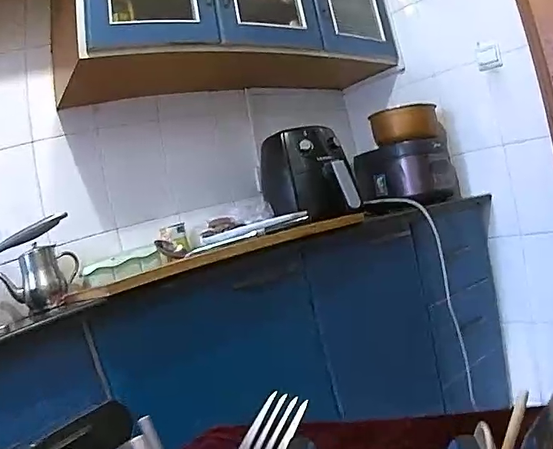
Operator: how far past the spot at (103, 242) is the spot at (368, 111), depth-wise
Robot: approximately 0.53 m
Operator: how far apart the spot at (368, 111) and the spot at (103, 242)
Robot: approximately 1.08 m
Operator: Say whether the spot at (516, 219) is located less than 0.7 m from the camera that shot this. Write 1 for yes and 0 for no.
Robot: 0
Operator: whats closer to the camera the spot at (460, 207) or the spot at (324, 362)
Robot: the spot at (324, 362)
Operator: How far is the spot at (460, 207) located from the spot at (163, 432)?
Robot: approximately 1.06 m
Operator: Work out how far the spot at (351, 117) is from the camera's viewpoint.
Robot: approximately 1.83 m
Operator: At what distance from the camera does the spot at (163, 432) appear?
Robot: approximately 0.75 m
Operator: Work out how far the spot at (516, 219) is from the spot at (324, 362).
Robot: approximately 0.82 m
